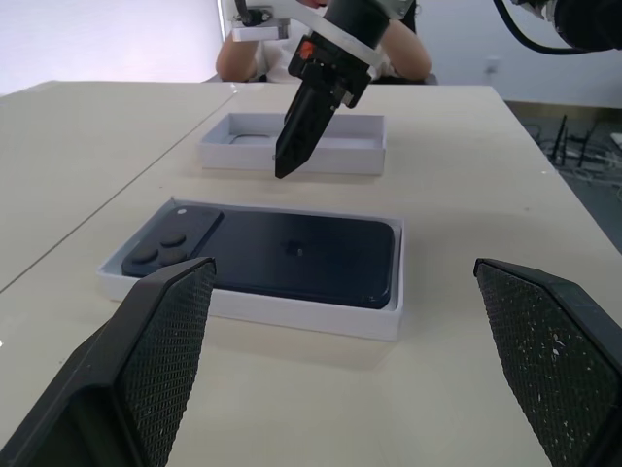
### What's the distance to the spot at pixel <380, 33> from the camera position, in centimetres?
About 25.9 cm from the camera.

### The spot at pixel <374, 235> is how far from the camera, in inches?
9.5 in or so.

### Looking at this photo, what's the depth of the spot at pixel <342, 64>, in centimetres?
That's 26.2 cm.

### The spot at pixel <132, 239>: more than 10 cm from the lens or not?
yes

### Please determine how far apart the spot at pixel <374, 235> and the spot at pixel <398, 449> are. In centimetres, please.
I get 12.3 cm.

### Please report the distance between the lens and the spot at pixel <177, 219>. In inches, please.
Estimated at 10.1 in.

